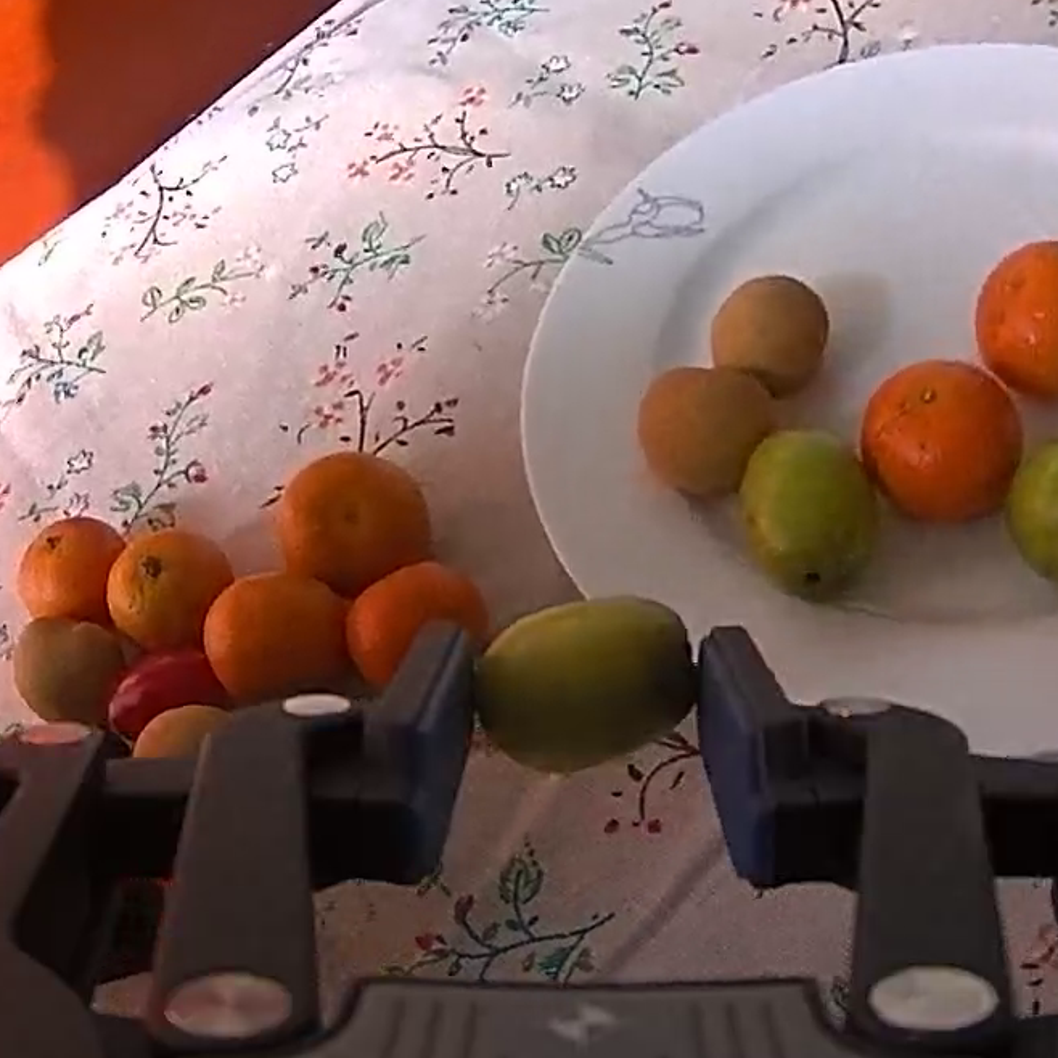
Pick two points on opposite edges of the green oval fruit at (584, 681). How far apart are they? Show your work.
True span ≈ 1.9 cm
Edges: (565, 604), (604, 760)
Span in the image = sqrt((604 - 565)^2 + (760 - 604)^2) = 161 px
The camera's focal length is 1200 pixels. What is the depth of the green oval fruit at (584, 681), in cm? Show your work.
Depth = focal length * true span / span in the image = 1200 * 1.9 / 161 = 14.2 cm
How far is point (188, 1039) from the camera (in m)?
0.053
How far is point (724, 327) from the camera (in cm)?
26.4
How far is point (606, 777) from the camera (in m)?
0.224
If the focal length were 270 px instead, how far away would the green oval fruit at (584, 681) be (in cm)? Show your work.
Depth = focal length * true span / span in the image = 270 * 1.9 / 161 = 3.2 cm
